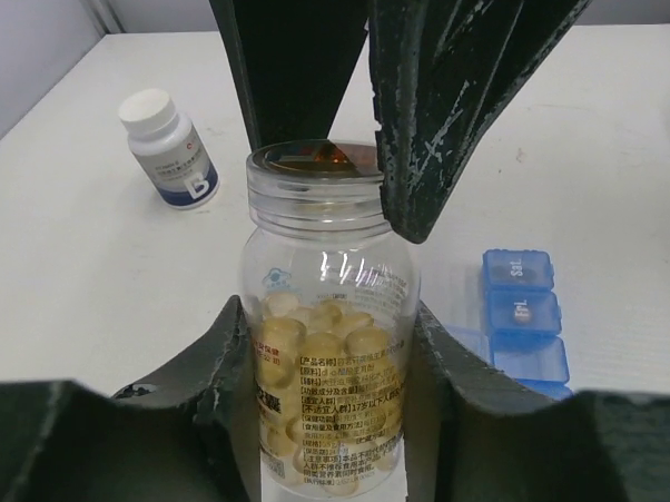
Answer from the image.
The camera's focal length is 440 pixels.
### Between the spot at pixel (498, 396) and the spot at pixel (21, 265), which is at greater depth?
the spot at pixel (21, 265)

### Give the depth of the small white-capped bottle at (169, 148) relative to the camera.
32.0 cm

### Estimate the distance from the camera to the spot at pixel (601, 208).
30.8 cm

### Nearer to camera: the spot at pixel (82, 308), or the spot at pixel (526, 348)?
the spot at pixel (526, 348)

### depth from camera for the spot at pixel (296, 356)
10.5 cm

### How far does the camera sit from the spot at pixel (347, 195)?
9.1 cm

